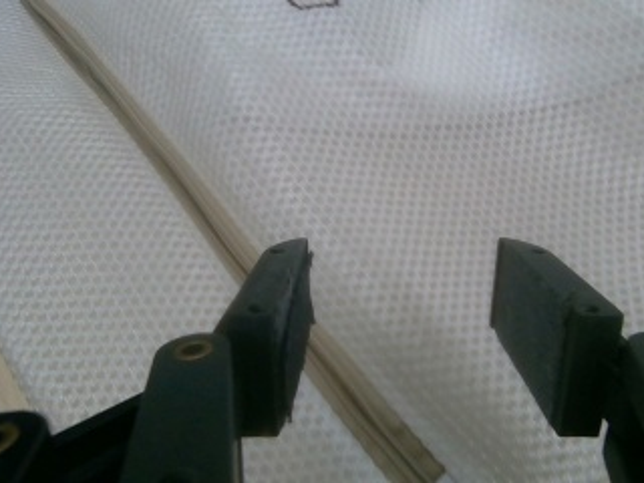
* **measured distance pixel x=419, y=323 to the zipper near x=218, y=232:** 3.3 in.
* **pixel x=586, y=391 / pixel x=602, y=117 distance:** 7.1 in.
* **the zipper near x=218, y=232 observed depth:** 6.8 in.
